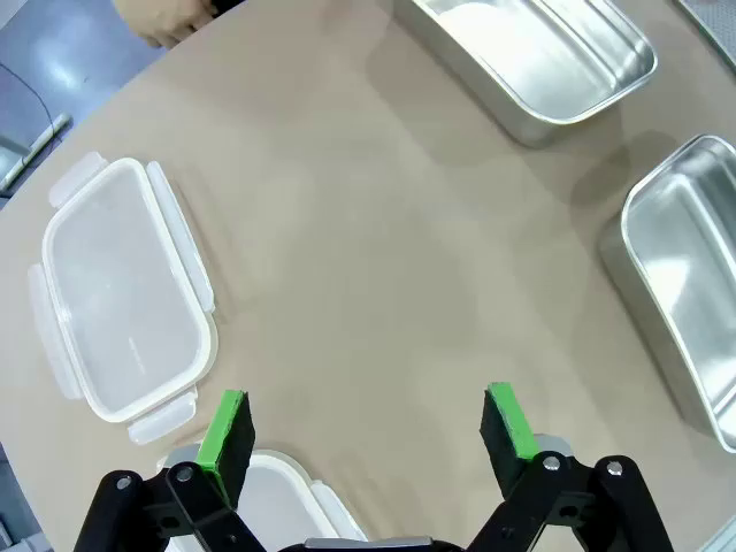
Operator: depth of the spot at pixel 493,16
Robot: Estimated at 0.269 meters.
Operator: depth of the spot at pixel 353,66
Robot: Estimated at 0.275 meters.
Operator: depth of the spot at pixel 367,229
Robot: Estimated at 0.260 meters.
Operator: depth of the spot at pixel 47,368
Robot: Estimated at 0.279 meters.
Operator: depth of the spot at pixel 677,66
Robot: Estimated at 0.249 meters.
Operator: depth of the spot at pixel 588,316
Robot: Estimated at 0.238 meters.
